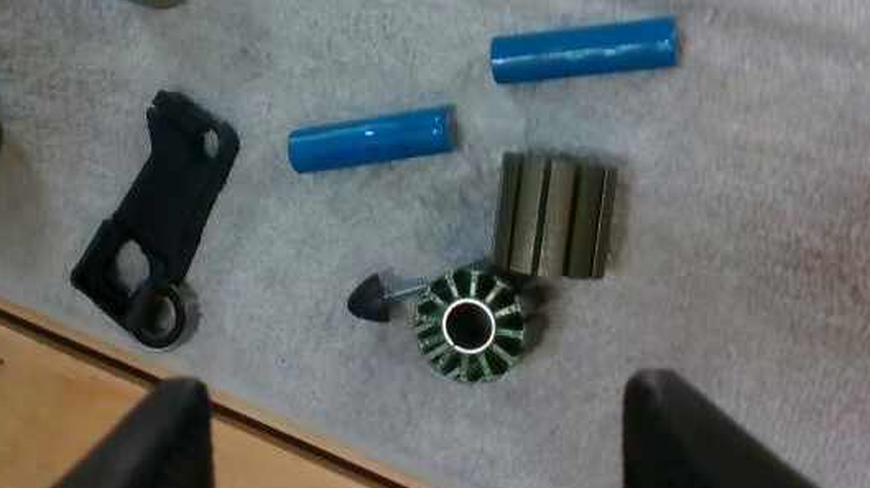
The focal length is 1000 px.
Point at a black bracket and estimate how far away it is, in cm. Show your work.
Position in the image: (163, 211)
Edge pixels: (118, 322), (213, 116)
Size in the image = √((213 - 118)² + (322 - 116)²) = 227 px
True size ≈ 9.4 cm
Depth = focal length · true size / size in the image = 1000 · 9.4 / 227 = 41.4 cm
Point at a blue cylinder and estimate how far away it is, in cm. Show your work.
Position in the image: (632, 45)
Edge pixels: (490, 61), (676, 41)
Size in the image = √((676 - 490)² + (61 - 41)²) = 187 px
True size ≈ 6.4 cm
Depth = focal length · true size / size in the image = 1000 · 6.4 / 187 = 34.2 cm
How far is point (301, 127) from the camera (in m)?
0.41
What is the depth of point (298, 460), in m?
0.41
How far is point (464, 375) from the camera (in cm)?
34.3
